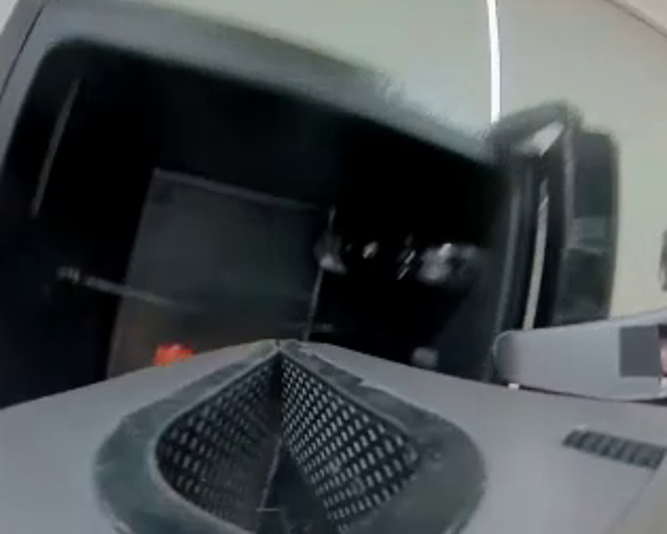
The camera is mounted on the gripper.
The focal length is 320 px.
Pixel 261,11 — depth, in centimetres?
99.4
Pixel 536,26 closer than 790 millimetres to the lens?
no
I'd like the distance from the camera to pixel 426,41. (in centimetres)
107.5
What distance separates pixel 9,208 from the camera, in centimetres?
12.2
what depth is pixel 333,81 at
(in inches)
6.4
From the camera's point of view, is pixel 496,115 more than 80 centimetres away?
yes
